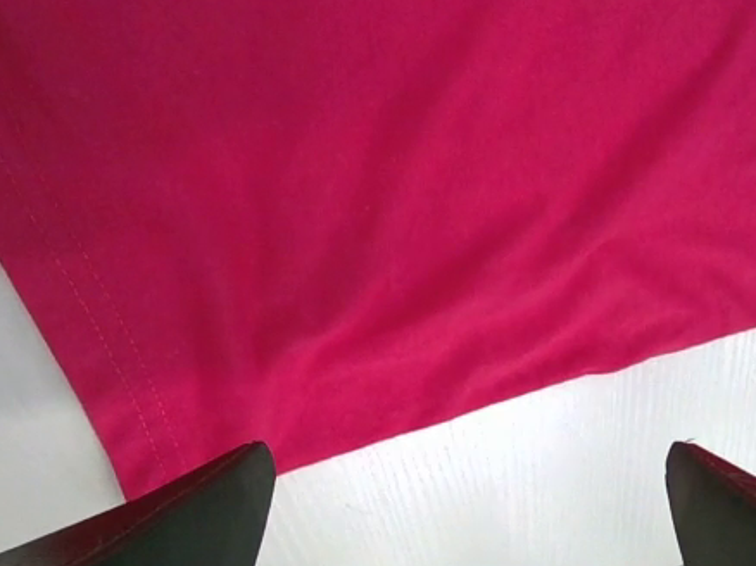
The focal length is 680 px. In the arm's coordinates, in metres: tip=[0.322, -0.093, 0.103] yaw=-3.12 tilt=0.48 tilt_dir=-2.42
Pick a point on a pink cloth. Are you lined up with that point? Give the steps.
Pink cloth: at (318, 207)
Going straight down, the gripper lands at: (369, 292)
Gap right in the picture: about -0.012 m
Gap up in the picture: about 0.029 m
Picture right, in the arm's axes = (cos(yaw), sin(yaw)) = (cos(-3.12), sin(-3.12)) = (-1.000, -0.022)
Picture up, in the arm's axes = (-sin(yaw), cos(yaw)) = (0.022, -1.000)
Move = gap right * picture right + gap up * picture up = -0.012 * (-1.000, -0.022) + 0.029 * (0.022, -1.000) = (0.013, -0.029) m
New position = tip + move = (0.322, -0.093) + (0.013, -0.029) = (0.335, -0.122) m
Length of the move = sqrt(0.013^2 + (-0.029)^2) = 0.032 m
Lined up (within 0.02 m)? 0.032 >= 0.02, so no
